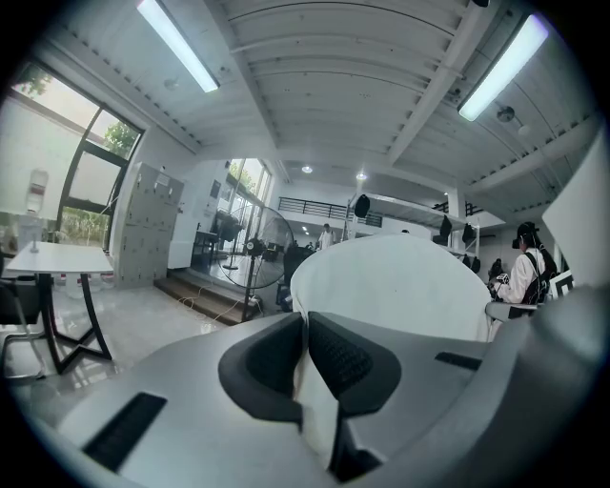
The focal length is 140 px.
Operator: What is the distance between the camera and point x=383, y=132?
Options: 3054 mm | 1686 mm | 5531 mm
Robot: 1686 mm
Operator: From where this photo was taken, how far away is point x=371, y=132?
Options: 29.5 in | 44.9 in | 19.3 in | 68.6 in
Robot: 68.6 in
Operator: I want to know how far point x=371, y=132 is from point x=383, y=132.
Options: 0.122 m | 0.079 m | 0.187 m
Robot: 0.187 m
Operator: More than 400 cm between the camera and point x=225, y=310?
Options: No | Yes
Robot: No
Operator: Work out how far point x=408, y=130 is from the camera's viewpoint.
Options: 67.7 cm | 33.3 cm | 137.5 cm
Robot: 137.5 cm
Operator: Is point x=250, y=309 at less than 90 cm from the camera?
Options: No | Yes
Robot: No
